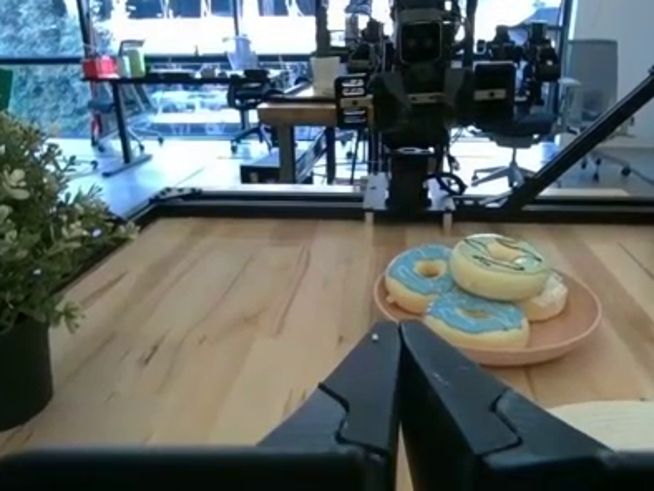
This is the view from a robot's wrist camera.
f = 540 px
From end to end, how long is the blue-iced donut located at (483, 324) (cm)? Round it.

8 centimetres.

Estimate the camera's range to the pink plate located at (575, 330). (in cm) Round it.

44 centimetres.

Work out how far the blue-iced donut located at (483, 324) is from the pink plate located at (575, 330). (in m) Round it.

0.09 metres.

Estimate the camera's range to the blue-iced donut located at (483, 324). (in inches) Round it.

16 inches.

